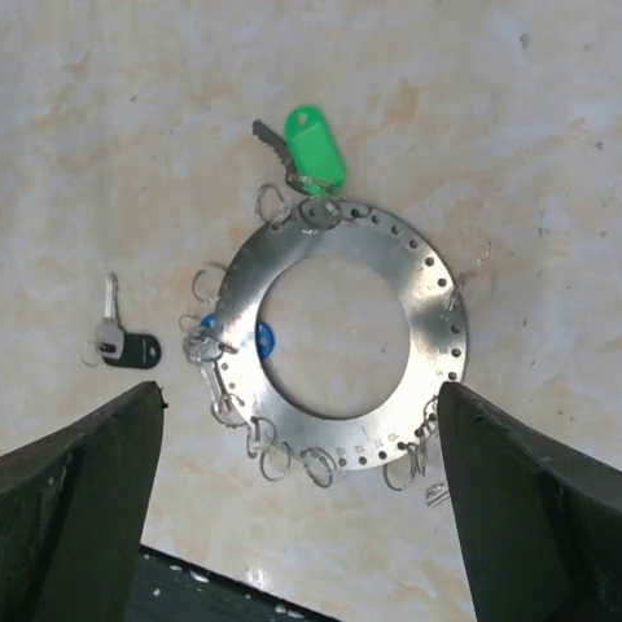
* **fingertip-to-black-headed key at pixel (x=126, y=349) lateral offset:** 115 mm left
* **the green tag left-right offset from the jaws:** 5 mm right
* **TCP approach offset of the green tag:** 164 mm
